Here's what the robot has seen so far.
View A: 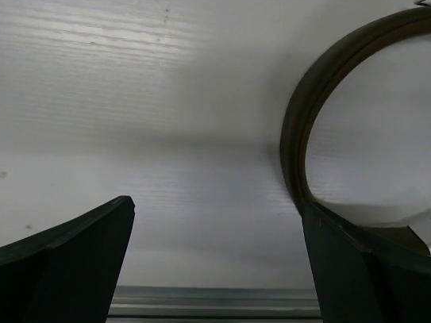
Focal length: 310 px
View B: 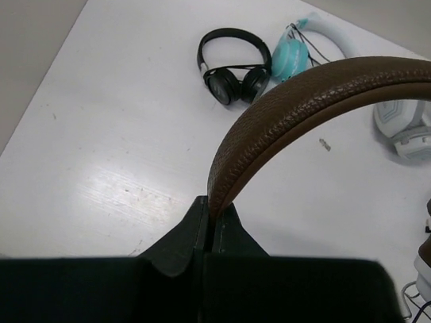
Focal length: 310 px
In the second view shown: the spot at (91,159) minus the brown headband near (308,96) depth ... 17.6 inches
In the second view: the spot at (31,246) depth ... 20.0 inches
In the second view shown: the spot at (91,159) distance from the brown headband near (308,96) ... 20.2 inches
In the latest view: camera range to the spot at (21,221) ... 20.2 inches
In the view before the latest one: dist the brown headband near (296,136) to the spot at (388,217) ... 4.3 inches
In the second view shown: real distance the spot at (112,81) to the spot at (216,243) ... 22.1 inches
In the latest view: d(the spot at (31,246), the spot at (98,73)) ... 12.6 inches
